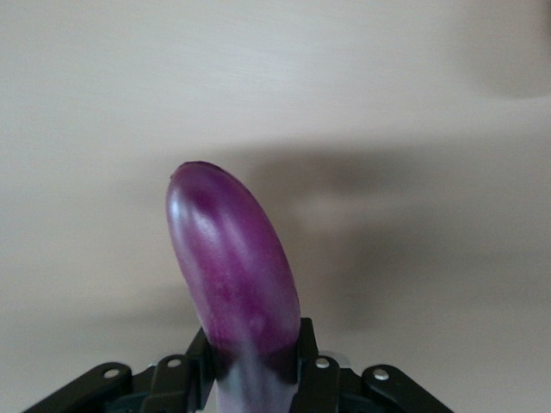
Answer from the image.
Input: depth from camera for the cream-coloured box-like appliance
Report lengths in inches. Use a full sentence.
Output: I don't see the cream-coloured box-like appliance anywhere in the frame.
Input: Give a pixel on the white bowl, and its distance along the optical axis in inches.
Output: No white bowl in view, so I can't say.
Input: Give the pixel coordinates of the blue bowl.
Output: I'd need a view that shows the blue bowl, and this one doesn't.
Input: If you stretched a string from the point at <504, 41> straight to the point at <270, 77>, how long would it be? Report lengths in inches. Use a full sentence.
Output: The actual distance between the point at <504, 41> and the point at <270, 77> is close to 4.5 in.
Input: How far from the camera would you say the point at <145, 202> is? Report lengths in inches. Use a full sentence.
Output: The estimated depth of the point at <145, 202> from the camera is 7.4 in.
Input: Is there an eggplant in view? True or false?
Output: true
